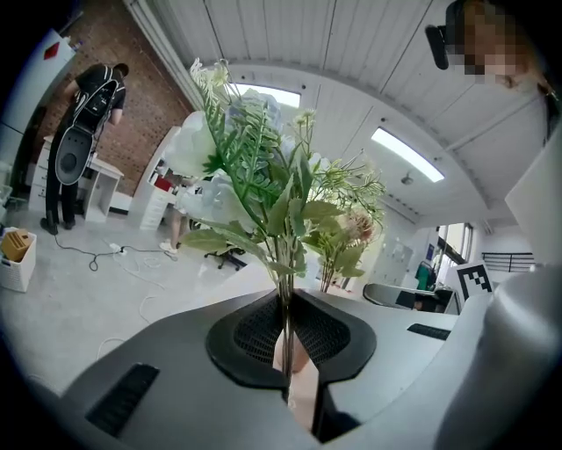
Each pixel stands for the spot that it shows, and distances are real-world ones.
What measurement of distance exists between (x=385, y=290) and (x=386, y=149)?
2.548 m

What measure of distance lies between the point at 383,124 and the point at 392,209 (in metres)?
2.149

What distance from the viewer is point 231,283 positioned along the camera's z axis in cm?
34.3

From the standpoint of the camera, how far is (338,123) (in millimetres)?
1739

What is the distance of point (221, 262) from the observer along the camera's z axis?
2.356 m

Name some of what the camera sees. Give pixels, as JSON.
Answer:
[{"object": "person", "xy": [68, 204]}]

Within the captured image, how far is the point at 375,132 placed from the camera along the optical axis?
1.235 m

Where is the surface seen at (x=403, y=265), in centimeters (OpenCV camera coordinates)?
(263.1, 92.1, 230.4)

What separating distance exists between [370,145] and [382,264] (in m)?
2.283

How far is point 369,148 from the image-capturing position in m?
1.883

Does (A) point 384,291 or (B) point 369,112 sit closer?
(A) point 384,291

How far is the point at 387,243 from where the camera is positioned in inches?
93.12

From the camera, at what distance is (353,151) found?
2.150 meters

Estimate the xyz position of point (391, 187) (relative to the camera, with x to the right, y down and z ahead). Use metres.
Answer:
(2.397, -0.832, 2.479)

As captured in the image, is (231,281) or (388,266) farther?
(388,266)

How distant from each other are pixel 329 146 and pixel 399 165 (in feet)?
4.480

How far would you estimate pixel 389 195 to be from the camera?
2783 millimetres

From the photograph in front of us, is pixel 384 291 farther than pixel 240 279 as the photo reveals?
No
